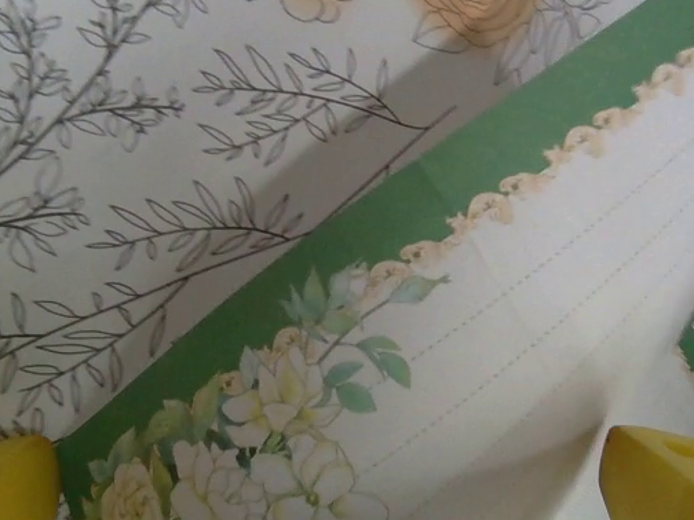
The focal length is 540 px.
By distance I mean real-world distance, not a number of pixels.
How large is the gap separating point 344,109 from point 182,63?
35mm

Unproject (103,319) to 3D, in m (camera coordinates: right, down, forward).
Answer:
(-0.045, 0.011, 0.096)

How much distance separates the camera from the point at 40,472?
0.283 ft

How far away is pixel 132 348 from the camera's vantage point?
0.10 metres

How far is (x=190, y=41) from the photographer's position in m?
0.10

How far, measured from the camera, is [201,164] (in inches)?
4.08

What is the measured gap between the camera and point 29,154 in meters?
0.09

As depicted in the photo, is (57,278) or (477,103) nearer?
(57,278)

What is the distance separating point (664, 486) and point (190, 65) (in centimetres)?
10.6

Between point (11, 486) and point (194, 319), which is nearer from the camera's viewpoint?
point (11, 486)

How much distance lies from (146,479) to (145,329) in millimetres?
27

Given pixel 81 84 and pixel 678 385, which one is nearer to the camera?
pixel 81 84

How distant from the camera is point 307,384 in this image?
88 millimetres

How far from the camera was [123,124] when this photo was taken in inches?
3.82

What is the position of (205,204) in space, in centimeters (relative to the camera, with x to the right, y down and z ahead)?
(-2.8, -1.1, 10.4)

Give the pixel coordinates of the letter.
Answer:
(532, 304)

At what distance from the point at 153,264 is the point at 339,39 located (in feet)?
0.20

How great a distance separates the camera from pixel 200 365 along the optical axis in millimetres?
91
